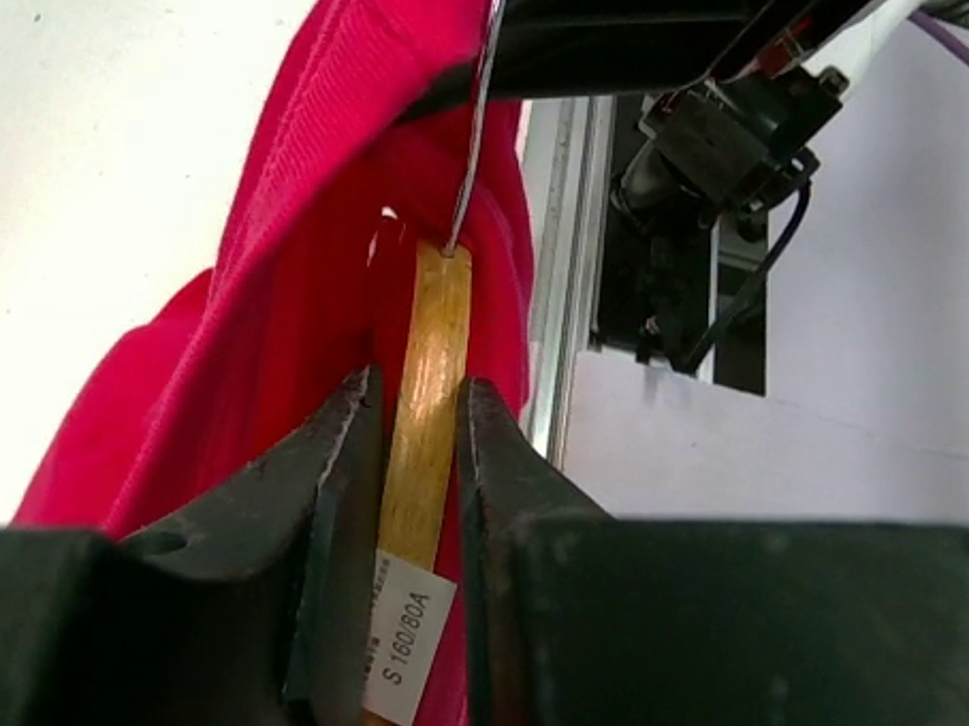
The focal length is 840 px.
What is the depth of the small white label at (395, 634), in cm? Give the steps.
Actual span ≈ 2.2 cm
Edge pixels: (370, 712), (418, 568)
Span in pixels = sqrt((418 - 370)^2 + (712 - 568)^2) = 152 px
Distance = focal length * actual span / span in pixels = 840 * 2.2 / 152 = 12.2 cm
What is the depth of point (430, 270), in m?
0.15
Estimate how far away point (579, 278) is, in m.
0.50
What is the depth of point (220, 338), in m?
0.13
